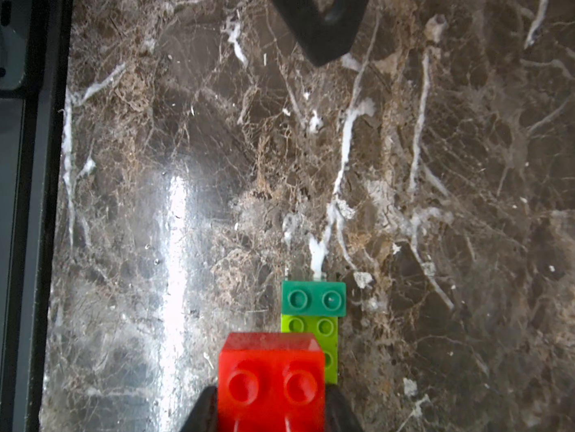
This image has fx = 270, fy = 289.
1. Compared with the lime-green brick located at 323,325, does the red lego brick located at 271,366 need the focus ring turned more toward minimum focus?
Yes.
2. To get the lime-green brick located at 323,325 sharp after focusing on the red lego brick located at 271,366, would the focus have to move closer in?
No.
